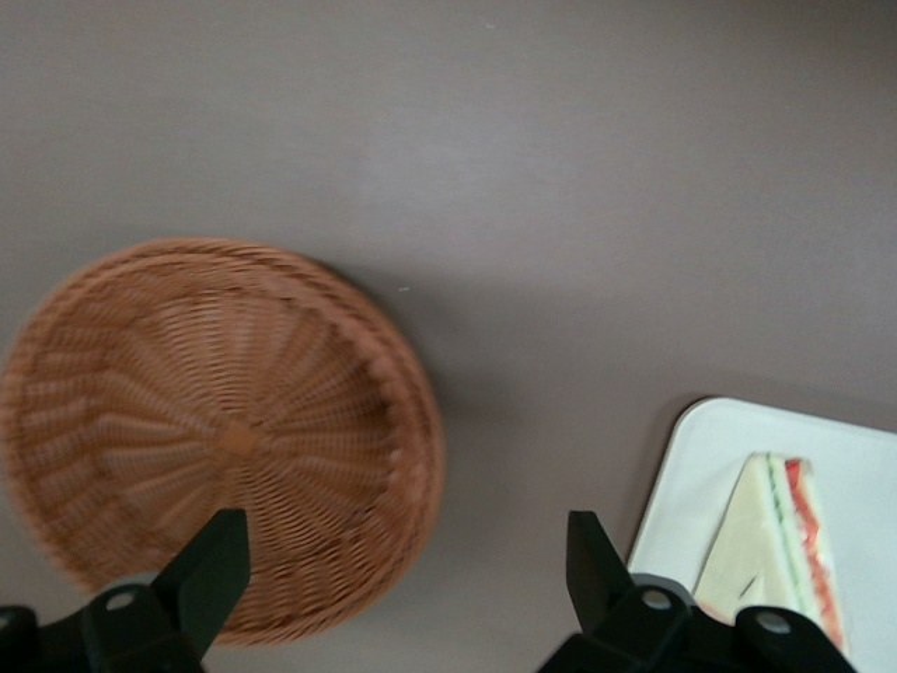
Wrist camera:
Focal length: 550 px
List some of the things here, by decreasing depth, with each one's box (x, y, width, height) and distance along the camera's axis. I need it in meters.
1. white tray: [629, 398, 268, 275], 0.441 m
2. brown wicker basket: [0, 238, 443, 406], 0.390 m

